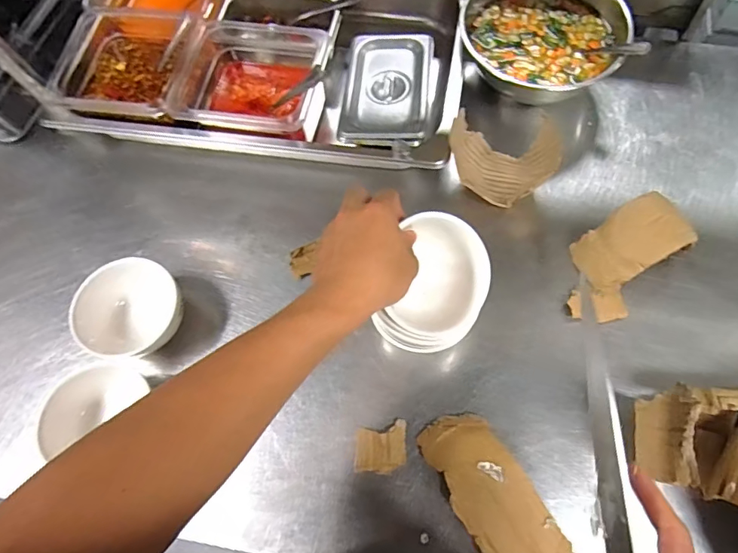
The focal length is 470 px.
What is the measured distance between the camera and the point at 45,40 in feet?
2.283

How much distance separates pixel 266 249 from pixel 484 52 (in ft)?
1.246

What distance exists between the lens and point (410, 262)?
0.392 m

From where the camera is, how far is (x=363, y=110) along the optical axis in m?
0.573

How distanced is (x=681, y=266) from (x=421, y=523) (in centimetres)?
42.1

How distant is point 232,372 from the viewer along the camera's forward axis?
30.8 cm

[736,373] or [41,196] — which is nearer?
[736,373]

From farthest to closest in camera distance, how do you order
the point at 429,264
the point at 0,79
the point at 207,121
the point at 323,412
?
the point at 0,79 > the point at 207,121 > the point at 323,412 > the point at 429,264

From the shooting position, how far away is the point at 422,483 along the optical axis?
0.477 meters

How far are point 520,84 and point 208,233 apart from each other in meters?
0.435

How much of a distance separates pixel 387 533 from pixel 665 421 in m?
0.281

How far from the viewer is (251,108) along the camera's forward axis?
0.641 meters

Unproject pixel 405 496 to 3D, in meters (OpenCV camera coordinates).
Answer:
(0.039, 0.223, 0.476)

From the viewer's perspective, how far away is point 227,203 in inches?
24.70

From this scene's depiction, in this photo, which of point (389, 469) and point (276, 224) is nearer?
point (389, 469)

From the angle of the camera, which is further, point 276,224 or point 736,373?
point 276,224

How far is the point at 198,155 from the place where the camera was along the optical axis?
2.232ft

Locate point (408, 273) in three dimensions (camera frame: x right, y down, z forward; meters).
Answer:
(0.034, -0.003, 0.393)

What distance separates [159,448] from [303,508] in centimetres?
25.1

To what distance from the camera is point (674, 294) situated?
0.520 meters

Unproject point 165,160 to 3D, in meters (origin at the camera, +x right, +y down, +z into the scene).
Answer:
(-0.278, -0.161, 0.677)

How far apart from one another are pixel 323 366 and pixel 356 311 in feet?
0.683

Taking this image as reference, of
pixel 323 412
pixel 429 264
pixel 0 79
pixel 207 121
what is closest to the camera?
pixel 429 264
